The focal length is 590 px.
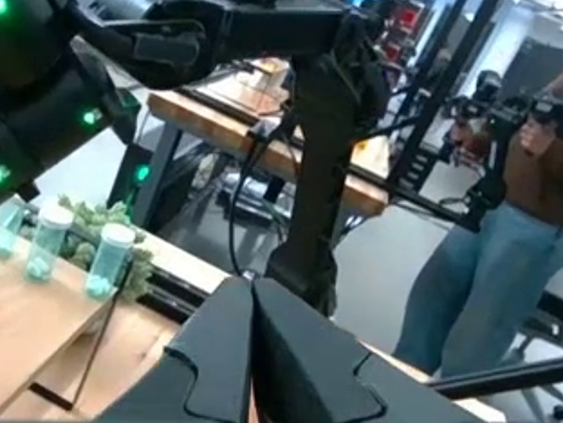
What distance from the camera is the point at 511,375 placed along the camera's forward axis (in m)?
0.69

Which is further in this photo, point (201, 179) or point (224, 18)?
point (201, 179)

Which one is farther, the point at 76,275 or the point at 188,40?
the point at 76,275

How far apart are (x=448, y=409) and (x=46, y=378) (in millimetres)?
581

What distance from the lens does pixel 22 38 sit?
27.9 centimetres

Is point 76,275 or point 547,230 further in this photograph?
point 547,230

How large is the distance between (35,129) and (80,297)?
0.21m

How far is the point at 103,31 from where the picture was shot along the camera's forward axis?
0.966 feet

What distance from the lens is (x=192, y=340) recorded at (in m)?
0.08

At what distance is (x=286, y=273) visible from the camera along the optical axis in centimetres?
71.4

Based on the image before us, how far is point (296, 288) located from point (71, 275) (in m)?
0.30

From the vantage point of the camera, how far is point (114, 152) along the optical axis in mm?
3383

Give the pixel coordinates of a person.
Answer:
(562, 147)

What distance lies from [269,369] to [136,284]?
56.5 cm

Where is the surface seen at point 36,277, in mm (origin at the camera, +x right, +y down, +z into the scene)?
(-203, 55, 464)

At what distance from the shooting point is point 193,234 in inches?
103.54

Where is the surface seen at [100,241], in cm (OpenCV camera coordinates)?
(-15.4, 2.5, 48.1)

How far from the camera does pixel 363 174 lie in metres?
1.84
